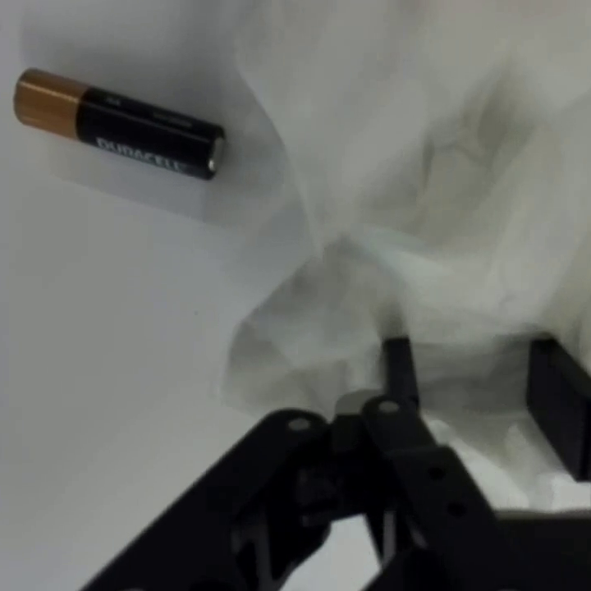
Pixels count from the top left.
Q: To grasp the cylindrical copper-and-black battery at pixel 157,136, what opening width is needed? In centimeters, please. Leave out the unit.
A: 1.3
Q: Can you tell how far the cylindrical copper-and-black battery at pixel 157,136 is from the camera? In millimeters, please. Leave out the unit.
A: 138
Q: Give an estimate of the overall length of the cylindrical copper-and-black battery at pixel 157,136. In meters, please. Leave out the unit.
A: 0.048
